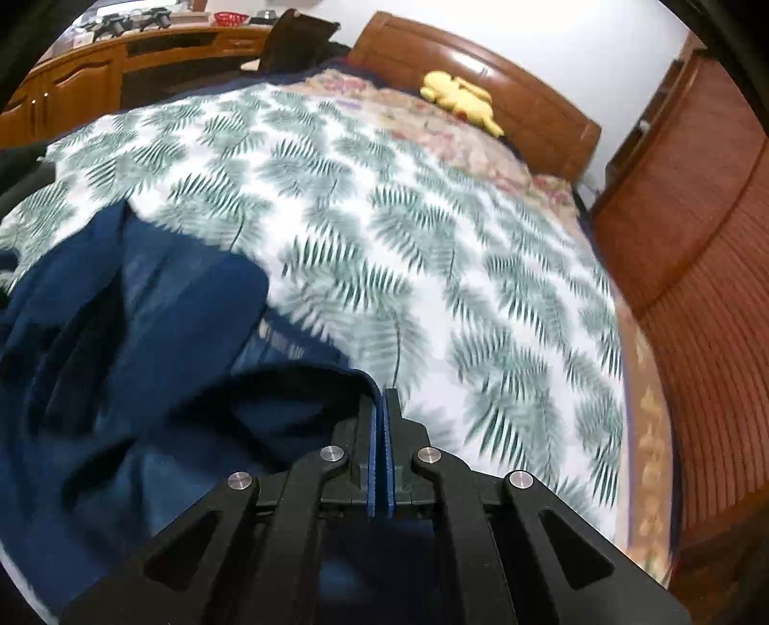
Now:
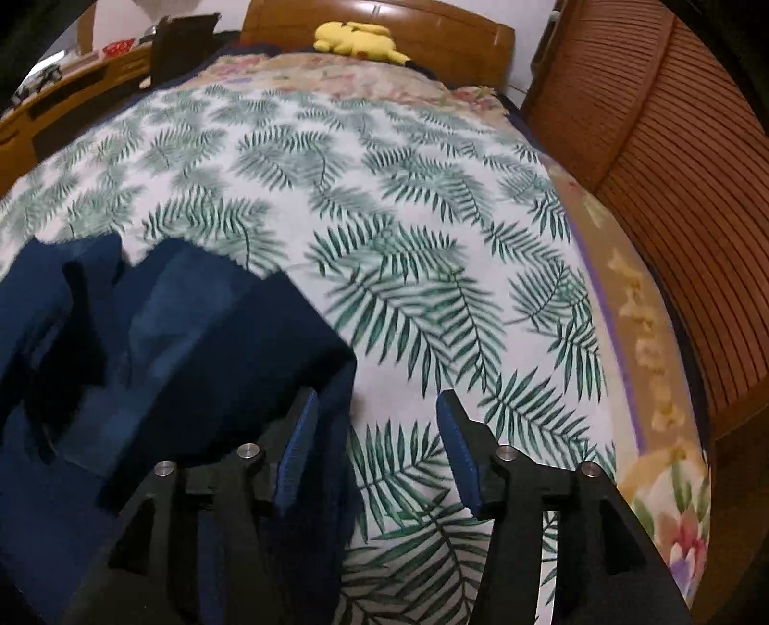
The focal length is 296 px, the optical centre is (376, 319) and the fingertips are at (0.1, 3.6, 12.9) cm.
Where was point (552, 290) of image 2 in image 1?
[600, 419]
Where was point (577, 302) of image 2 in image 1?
[614, 431]
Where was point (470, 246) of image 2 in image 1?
[554, 371]
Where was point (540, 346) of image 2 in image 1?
[583, 464]
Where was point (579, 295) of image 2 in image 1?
[616, 425]
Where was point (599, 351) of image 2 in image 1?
[619, 471]
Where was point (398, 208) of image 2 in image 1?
[511, 324]
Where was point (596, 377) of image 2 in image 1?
[613, 490]
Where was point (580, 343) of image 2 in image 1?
[608, 463]
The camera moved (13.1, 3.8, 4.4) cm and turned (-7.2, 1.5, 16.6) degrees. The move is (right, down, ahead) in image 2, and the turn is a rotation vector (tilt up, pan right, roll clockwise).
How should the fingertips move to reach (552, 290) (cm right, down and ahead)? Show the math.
In image 1: (600, 419)
Lens distortion: too large to triangulate
Depth by eye ~ 27.6 cm
Right of the camera ~ 18.9 cm
Down from the camera ~ -3.1 cm
Offset = (right, down, depth) - fingertips = (18.9, -3.1, 27.6) - (0.1, 3.6, 12.9) = (18.8, -6.7, 14.7) cm
Would the fingertips close on that exact spot? no
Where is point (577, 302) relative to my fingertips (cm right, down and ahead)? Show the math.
In image 1: (614, 431)
Lens distortion: too large to triangulate
Depth by eye ~ 26.5 cm
Right of the camera ~ 21.7 cm
Down from the camera ~ -1.8 cm
Offset = (right, down, depth) - fingertips = (21.7, -1.8, 26.5) - (0.1, 3.6, 12.9) = (21.6, -5.4, 13.6) cm
Would the fingertips close on that exact spot? no
